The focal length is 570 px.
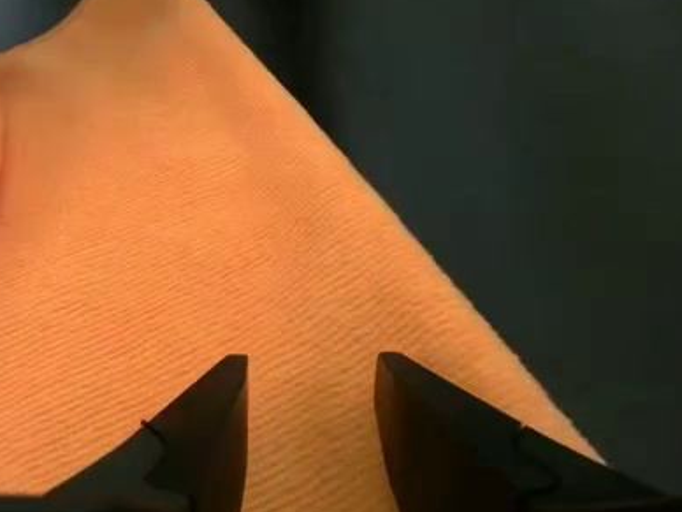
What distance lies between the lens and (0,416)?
0.125 meters

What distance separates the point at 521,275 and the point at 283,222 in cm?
5.9

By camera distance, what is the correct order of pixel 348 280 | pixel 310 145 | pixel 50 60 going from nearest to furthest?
pixel 348 280, pixel 310 145, pixel 50 60

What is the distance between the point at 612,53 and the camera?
187 mm

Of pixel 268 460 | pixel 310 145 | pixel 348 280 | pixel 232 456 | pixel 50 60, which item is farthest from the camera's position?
pixel 50 60

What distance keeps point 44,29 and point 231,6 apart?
0.281ft

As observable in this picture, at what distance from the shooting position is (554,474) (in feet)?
0.213

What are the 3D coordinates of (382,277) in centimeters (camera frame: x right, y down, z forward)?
(0.9, 0.5, 13.7)

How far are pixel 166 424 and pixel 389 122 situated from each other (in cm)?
12.8

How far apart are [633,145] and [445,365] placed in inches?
3.36

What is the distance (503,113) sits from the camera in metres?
0.175

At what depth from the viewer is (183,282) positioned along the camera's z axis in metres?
0.143

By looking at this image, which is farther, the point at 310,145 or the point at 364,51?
the point at 364,51

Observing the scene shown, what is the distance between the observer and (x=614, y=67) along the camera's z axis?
0.183m

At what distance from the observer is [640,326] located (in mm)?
130

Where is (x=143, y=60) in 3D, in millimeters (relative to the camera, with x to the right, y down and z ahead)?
(-67, -67, 188)

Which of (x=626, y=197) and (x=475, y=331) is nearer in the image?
(x=475, y=331)

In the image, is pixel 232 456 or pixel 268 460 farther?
pixel 268 460

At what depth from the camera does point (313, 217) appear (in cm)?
14.9

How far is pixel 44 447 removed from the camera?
0.395 ft

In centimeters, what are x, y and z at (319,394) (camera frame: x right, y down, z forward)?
(-0.5, 3.1, 12.4)

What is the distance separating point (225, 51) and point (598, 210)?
0.391 ft
